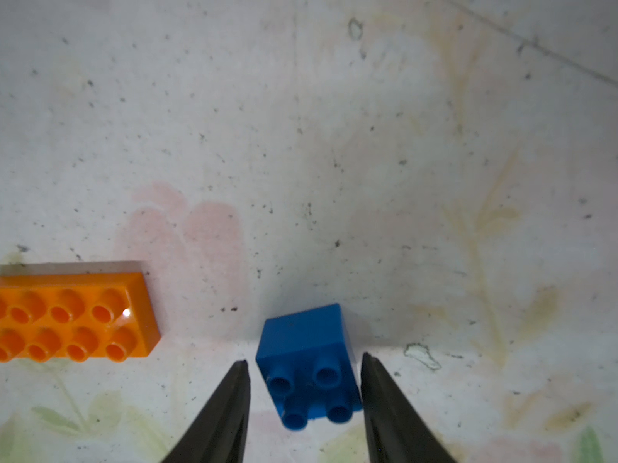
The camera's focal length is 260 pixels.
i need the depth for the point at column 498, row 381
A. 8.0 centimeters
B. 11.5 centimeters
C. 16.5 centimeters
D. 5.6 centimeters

B.

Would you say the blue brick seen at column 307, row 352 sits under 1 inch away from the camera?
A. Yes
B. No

B.

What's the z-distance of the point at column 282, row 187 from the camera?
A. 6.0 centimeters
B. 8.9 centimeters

B.

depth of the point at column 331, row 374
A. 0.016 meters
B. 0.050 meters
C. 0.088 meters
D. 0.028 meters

C.

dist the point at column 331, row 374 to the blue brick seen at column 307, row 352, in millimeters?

11 millimeters.

